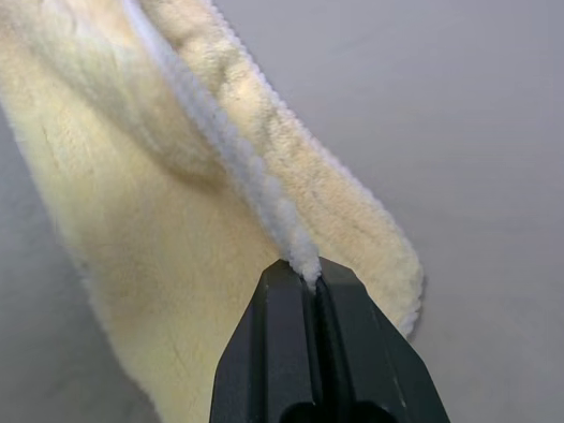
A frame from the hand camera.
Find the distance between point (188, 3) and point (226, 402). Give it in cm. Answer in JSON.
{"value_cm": 19.4}
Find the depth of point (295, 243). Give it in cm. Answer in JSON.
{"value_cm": 8.6}
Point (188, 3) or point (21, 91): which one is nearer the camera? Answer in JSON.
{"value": "point (21, 91)"}
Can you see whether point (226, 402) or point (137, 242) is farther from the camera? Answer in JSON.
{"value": "point (137, 242)"}
